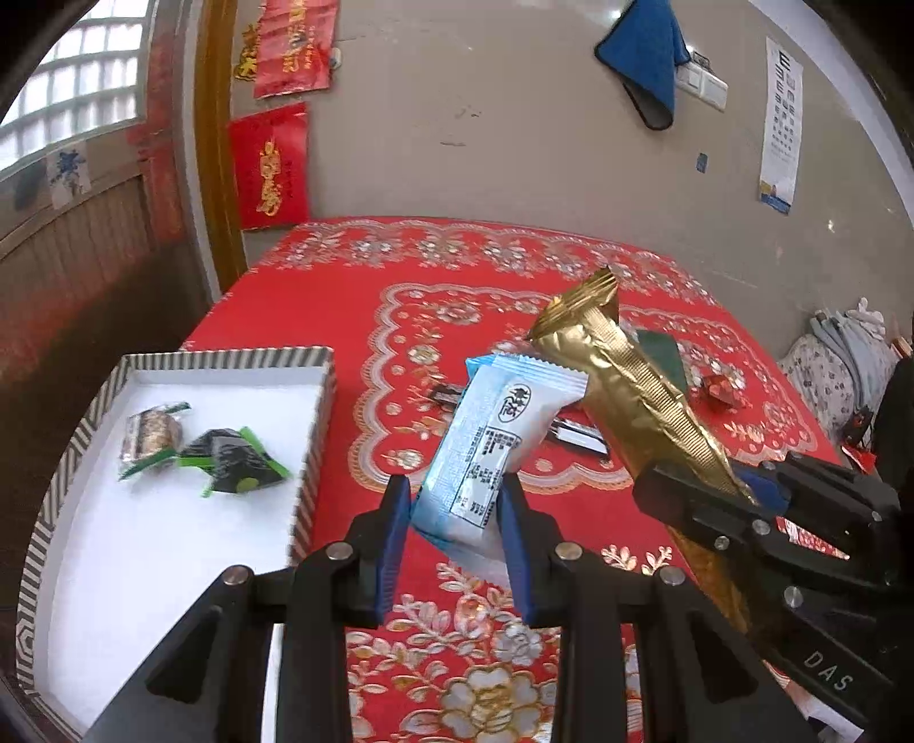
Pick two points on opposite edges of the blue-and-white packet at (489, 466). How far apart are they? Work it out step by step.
True size ≈ 7.8 cm
Edges: (452, 559), (533, 358)
Apparent size = √((533 - 452)² + (559 - 358)²) = 217 px
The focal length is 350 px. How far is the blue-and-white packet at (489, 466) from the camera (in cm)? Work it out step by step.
Distance from the camera = focal length × true size / apparent size = 350 × 7.8 / 217 = 12.6 cm
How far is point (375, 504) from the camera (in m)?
0.204
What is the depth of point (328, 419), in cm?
23.7
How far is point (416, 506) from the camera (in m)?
0.113
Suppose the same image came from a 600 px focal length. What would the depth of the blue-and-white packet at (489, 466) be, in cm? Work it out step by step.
Distance from the camera = focal length × true size / apparent size = 600 × 7.8 / 217 = 21.6 cm
